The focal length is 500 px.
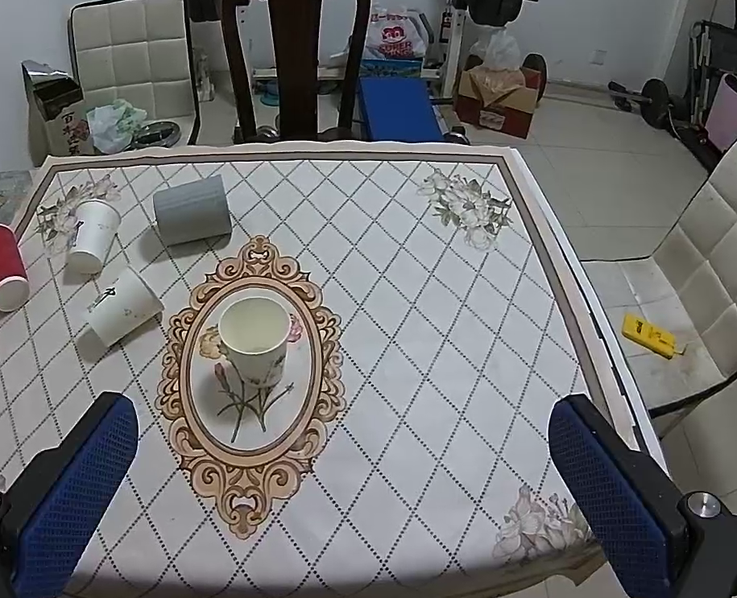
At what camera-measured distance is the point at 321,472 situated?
1.601 feet

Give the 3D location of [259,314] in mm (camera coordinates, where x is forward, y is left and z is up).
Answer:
(503, 111, -16)

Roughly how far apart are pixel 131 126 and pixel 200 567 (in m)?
1.302

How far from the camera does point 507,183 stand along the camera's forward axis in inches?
32.37

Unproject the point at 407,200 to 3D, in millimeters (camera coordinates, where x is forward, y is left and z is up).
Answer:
(771, -63, 154)

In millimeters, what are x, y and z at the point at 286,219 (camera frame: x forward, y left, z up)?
(723, 122, 117)

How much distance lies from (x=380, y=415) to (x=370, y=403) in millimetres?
18

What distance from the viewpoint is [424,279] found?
0.667 m

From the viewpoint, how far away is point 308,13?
119.3cm

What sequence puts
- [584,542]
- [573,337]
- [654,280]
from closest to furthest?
[584,542], [573,337], [654,280]

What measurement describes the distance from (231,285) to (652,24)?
9.874 feet

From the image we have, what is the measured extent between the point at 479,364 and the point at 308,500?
25.8 centimetres

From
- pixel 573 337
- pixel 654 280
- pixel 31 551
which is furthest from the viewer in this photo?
pixel 654 280

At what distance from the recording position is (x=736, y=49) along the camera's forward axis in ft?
7.161

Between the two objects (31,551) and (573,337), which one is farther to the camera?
(573,337)

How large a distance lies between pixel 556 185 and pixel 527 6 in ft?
3.453

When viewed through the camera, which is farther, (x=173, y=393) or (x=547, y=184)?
(x=547, y=184)

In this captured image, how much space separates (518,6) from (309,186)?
1.690 meters

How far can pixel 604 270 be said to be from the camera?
113.7 centimetres

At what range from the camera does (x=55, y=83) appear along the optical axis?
1050 millimetres

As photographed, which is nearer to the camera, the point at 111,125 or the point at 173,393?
the point at 173,393

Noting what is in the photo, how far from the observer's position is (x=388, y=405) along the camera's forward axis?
54.4 centimetres

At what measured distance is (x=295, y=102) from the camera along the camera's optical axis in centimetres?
135.9
